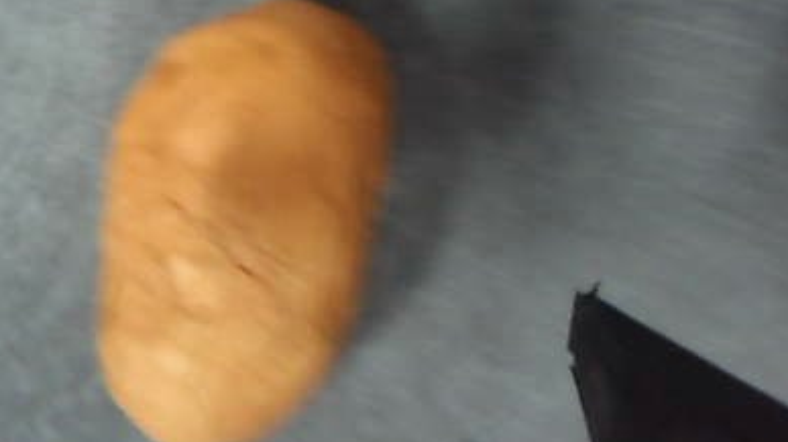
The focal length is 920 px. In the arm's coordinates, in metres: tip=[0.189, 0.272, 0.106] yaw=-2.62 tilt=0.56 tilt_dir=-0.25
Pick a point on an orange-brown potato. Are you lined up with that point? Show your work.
Orange-brown potato: at (239, 218)
Spot straight below the gripper: (368, 275)
Gap right in the picture ~ -0.020 m
Gap up in the picture ~ 0.011 m
Picture right, in the arm's axes = (cos(yaw), sin(yaw)) = (cos(-2.62), sin(-2.62)) = (-0.867, -0.498)
Picture up, in the arm's axes = (-sin(yaw), cos(yaw)) = (0.498, -0.867)
Move = gap right * picture right + gap up * picture up = -0.020 * (-0.867, -0.498) + 0.011 * (0.498, -0.867) = (0.023, 0.000) m
New position = tip + move = (0.189, 0.272) + (0.023, 0.000) = (0.212, 0.272) m
Length of the move = sqrt(0.023**2 + 0.000**2) = 0.023 m
Lined up (within 0.02 m)? 0.023 >= 0.02, so no
